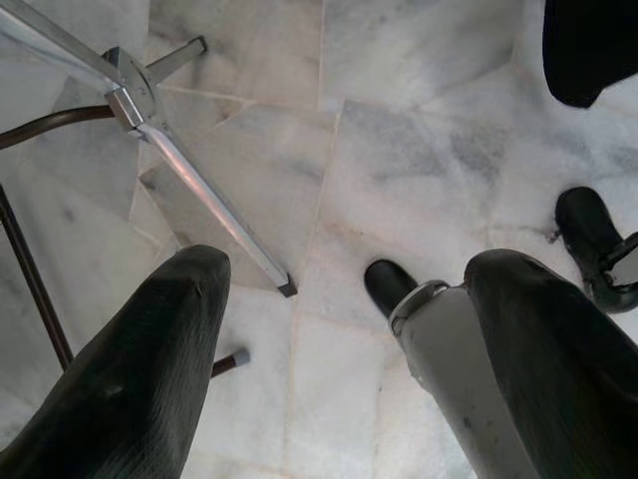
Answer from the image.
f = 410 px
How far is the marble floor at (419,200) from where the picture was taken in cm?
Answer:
63.9 cm
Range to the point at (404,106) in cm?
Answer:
64.7 cm
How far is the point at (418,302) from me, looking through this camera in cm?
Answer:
29.2 cm
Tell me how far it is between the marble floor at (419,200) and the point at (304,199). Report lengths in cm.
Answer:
18.3 cm
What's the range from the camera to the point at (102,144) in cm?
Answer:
71.0 cm
